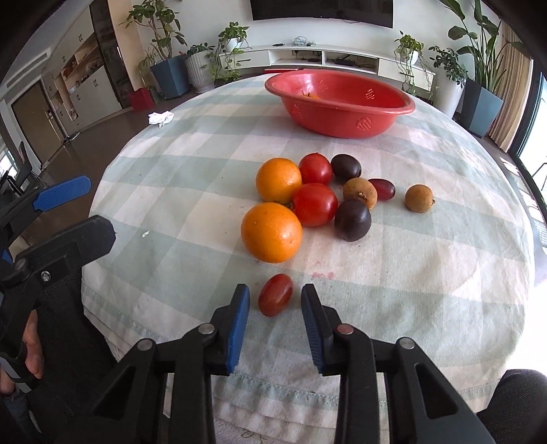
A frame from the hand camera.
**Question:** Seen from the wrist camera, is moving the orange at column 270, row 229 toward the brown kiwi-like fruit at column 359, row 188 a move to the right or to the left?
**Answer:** right

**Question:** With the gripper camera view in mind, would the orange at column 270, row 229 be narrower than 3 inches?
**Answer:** yes

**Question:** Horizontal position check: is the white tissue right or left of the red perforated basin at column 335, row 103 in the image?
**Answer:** left

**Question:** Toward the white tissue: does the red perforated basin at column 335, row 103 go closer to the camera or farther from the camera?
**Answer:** farther

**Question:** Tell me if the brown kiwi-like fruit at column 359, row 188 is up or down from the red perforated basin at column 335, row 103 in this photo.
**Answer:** down

